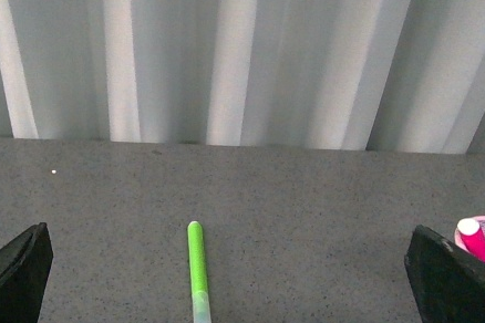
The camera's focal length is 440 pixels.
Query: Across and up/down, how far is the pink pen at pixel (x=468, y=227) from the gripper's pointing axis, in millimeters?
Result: Move 241 millimeters to the right and 181 millimeters down.
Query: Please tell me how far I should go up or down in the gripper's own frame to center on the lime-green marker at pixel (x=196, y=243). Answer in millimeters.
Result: Go 250 millimeters down.
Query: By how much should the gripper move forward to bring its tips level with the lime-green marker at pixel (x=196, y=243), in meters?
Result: 0.277 meters in the pointing direction.
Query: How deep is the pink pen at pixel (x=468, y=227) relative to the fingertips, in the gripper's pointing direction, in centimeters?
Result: 22.0 centimeters.
